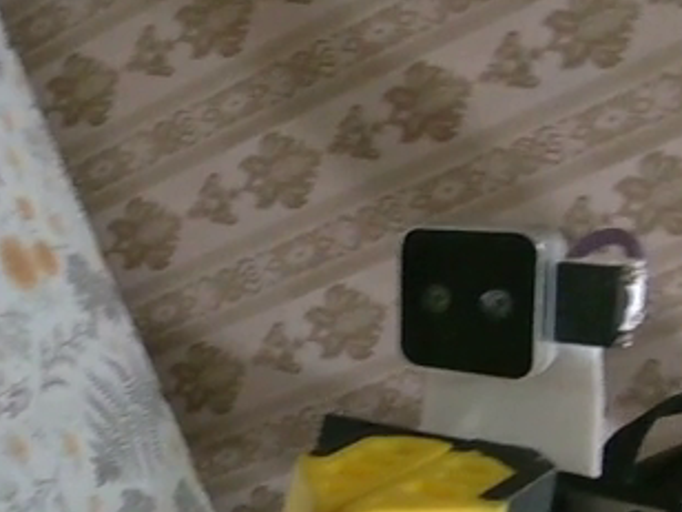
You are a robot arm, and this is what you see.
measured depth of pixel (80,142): 76.8 cm.
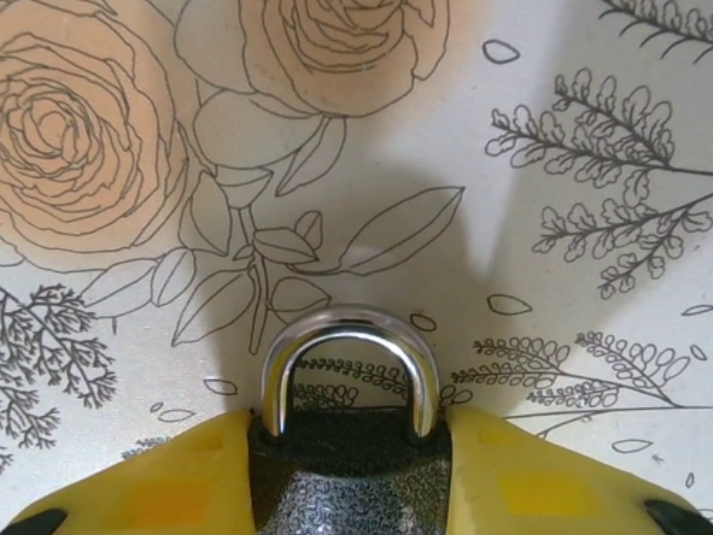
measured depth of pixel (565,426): 9.5 cm.
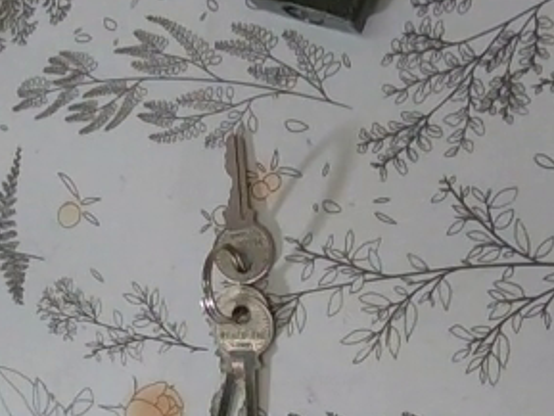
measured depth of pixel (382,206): 18.5 cm.
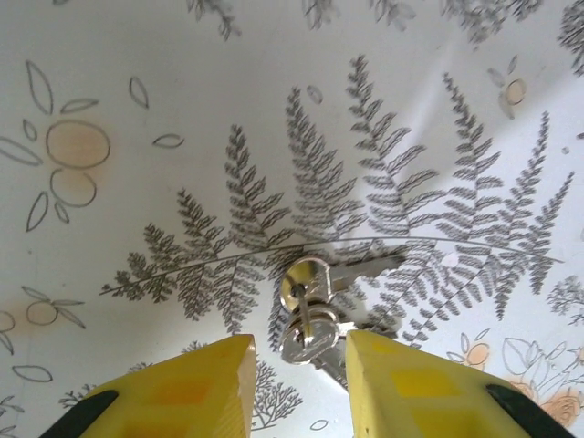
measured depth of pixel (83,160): 8.1 cm.
